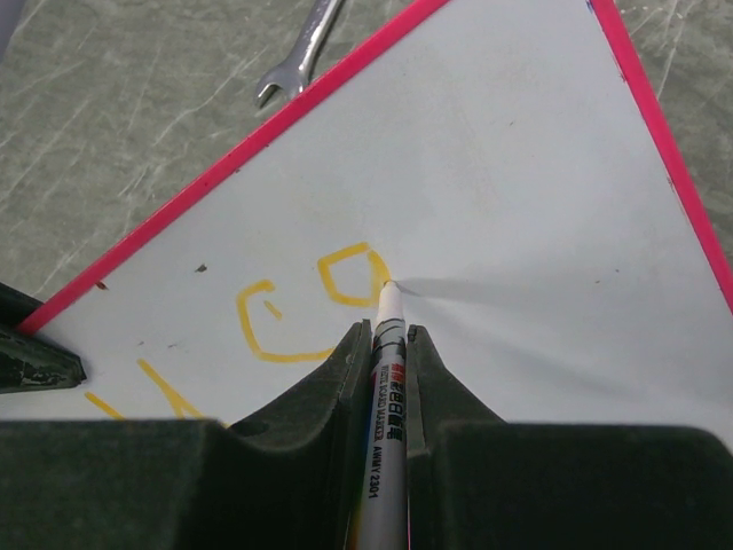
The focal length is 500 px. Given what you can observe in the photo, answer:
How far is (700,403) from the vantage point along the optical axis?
0.672ft

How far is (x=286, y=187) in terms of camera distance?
0.17 meters

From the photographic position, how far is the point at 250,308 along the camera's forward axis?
195mm

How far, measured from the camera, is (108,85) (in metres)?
0.47

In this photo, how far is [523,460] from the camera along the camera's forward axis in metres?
0.03

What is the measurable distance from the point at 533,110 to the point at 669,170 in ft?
0.17

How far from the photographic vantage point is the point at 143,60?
0.45 metres

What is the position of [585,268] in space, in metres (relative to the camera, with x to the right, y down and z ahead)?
(0.079, -0.002, 0.173)

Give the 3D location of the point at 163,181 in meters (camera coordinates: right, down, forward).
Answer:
(-0.171, -0.079, 0.435)

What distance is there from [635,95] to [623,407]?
0.428ft

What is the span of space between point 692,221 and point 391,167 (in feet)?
0.35

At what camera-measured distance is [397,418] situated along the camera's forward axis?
0.10 metres

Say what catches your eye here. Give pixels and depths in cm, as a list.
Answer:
- small wrench (302, 52): 38.6 cm
- white marker (387, 378): 11.4 cm

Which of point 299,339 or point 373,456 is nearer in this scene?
point 373,456

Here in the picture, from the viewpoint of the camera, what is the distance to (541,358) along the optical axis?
19.4 cm

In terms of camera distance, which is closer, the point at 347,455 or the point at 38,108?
the point at 347,455

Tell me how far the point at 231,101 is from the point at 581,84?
33.1 centimetres

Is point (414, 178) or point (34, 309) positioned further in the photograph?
point (34, 309)
